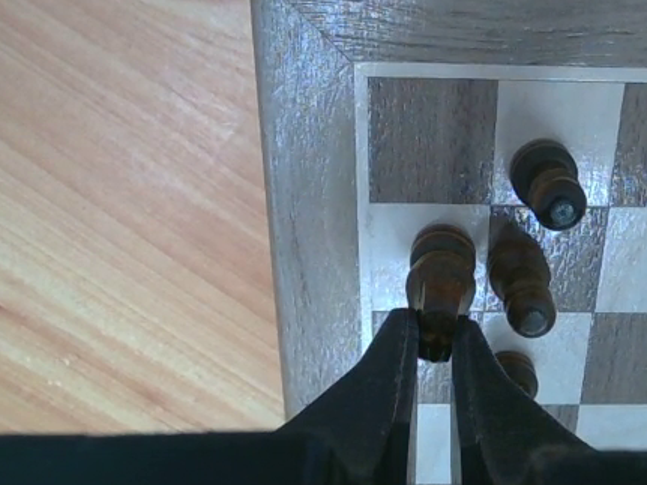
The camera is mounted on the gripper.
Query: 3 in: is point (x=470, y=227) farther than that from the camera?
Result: Yes.
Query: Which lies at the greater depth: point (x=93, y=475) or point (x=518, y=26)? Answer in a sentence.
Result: Comparing how far point (x=93, y=475) and point (x=518, y=26) are from the camera, the farther is point (x=518, y=26).
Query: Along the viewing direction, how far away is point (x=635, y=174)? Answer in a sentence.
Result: Point (x=635, y=174) lies at roughly 5.8 in from the camera.
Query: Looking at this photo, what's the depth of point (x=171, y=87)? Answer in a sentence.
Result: Point (x=171, y=87) appears at a camera distance of 7.2 in.
